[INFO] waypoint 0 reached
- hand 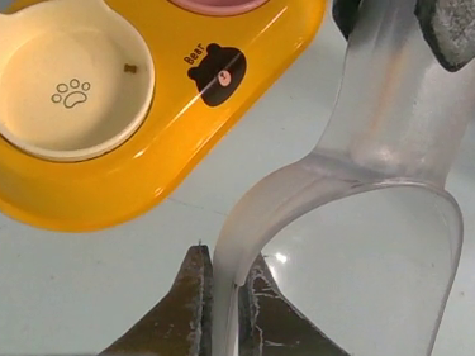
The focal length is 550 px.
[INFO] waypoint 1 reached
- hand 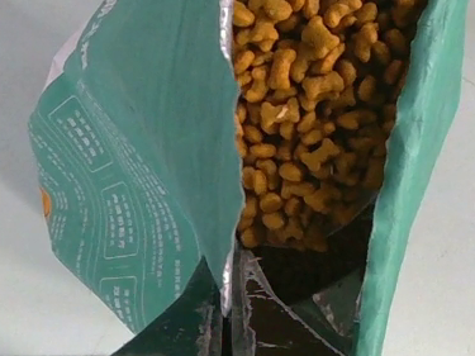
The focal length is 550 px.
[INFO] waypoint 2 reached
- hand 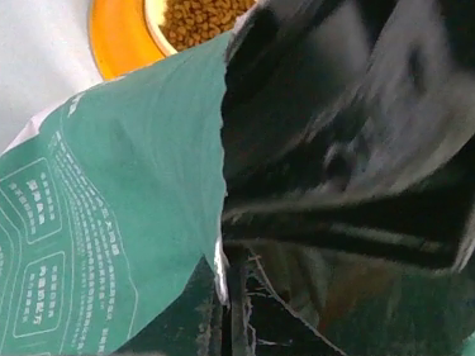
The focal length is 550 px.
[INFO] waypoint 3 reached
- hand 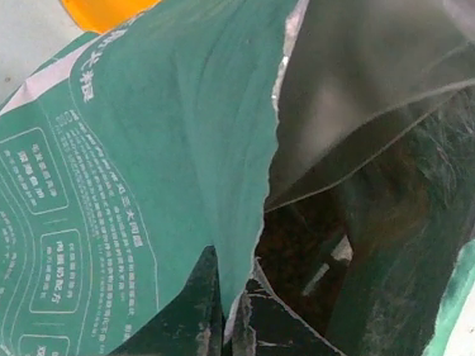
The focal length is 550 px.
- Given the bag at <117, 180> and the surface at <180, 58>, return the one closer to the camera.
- The surface at <180, 58>.
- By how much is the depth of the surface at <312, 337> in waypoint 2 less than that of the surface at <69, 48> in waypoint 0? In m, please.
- 0.35 m.
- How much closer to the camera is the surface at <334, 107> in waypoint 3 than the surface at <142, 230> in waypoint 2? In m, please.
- 0.04 m.
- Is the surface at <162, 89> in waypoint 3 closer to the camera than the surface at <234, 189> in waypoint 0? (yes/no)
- Yes.
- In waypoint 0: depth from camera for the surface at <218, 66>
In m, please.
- 0.43 m.
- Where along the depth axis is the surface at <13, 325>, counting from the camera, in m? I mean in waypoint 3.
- 0.21 m.
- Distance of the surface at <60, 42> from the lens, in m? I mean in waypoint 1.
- 0.47 m.
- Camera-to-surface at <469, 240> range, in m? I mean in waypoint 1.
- 0.45 m.
